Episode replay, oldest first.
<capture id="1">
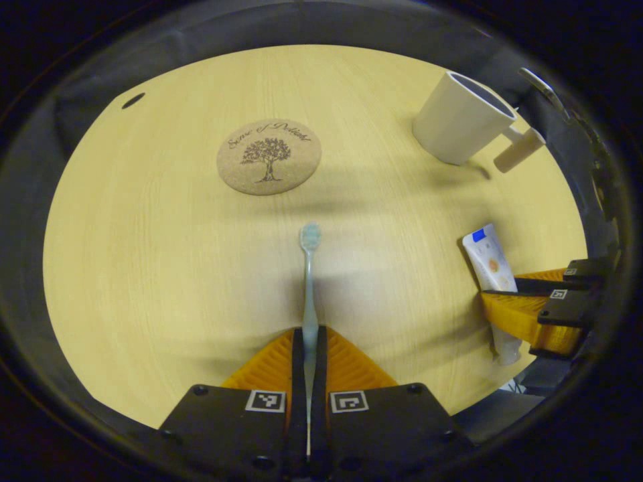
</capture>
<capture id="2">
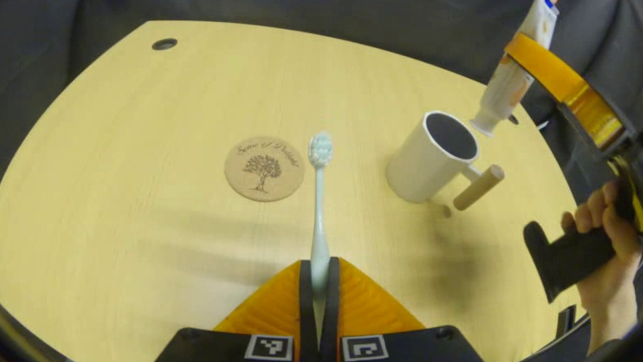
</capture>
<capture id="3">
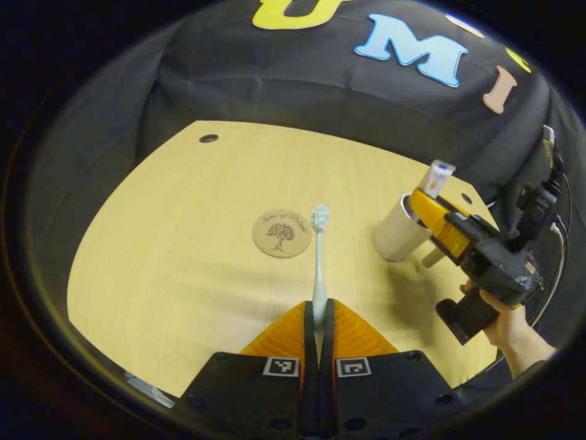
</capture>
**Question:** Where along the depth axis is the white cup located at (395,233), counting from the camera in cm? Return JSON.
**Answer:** {"answer_cm": 28.0}

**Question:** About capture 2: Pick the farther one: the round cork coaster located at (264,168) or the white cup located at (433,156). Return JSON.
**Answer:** {"answer": "round cork coaster"}

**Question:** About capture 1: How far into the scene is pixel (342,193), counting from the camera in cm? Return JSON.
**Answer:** {"answer_cm": 17.4}

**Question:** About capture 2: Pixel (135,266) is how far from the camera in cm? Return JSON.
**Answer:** {"answer_cm": 20.4}

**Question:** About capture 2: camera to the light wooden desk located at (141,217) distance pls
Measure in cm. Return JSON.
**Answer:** {"answer_cm": 23.6}

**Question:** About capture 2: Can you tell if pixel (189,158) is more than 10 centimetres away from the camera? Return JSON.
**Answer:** {"answer": true}

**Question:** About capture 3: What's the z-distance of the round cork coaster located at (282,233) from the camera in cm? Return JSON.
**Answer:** {"answer_cm": 33.1}

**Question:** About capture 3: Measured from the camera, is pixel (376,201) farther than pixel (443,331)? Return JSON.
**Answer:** {"answer": true}

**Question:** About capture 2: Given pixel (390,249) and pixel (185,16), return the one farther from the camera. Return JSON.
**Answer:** {"answer": "pixel (185,16)"}

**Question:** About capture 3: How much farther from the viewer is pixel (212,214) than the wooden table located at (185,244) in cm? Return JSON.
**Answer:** {"answer_cm": 5.0}

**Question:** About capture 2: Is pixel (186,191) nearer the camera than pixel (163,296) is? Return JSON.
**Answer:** {"answer": false}

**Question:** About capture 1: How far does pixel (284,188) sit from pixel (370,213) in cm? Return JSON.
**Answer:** {"answer_cm": 7.4}

